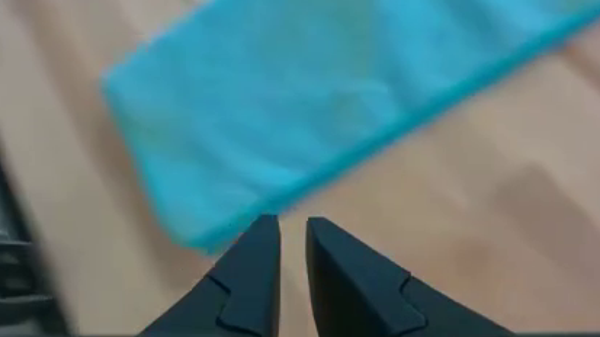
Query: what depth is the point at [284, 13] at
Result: approximately 29.3 cm
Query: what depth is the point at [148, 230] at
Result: approximately 29.1 cm
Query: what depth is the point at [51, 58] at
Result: approximately 34.8 cm
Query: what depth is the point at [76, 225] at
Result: approximately 30.8 cm
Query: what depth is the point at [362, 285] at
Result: approximately 7.5 cm
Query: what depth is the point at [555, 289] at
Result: approximately 22.6 cm
